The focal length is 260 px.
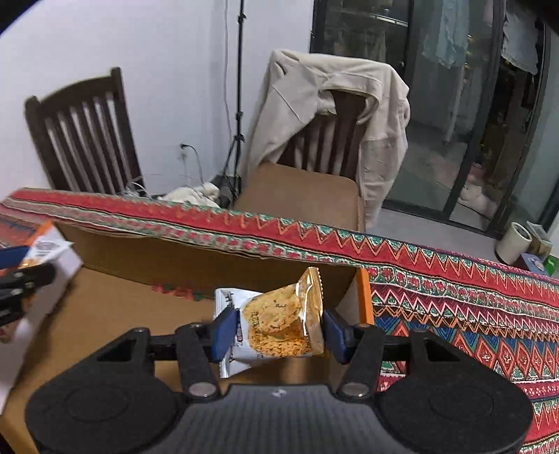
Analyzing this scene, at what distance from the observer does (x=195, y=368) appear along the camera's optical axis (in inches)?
2.58

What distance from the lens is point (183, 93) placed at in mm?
1091

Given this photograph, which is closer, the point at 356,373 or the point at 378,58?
the point at 356,373

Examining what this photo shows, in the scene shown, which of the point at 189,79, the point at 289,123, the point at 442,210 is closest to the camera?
the point at 289,123

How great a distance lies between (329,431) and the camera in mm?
42

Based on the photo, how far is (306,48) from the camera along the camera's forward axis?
3.626 ft

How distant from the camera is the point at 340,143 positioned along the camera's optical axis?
0.83 m

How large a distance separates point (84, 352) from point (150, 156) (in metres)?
1.07

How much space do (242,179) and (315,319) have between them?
954 mm

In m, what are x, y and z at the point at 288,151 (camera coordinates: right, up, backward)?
(0.029, 0.365, -0.889)

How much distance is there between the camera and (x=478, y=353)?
7.51 inches

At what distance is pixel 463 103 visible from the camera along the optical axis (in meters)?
1.23

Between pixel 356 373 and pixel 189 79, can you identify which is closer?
pixel 356 373

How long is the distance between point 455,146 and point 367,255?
1744 mm

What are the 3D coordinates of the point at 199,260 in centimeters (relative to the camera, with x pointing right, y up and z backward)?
(-6.3, -0.6, -19.5)

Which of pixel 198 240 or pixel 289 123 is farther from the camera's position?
pixel 289 123

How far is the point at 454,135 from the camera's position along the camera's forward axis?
1382 mm

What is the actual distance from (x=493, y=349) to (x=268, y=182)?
76.2 centimetres

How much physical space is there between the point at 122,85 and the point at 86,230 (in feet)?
2.63

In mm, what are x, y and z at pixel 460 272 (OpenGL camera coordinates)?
(229, -25, -273)

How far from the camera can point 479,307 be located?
235 mm

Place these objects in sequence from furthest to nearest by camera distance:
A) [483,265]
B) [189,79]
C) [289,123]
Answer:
[189,79]
[289,123]
[483,265]

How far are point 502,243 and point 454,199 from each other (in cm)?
50.6
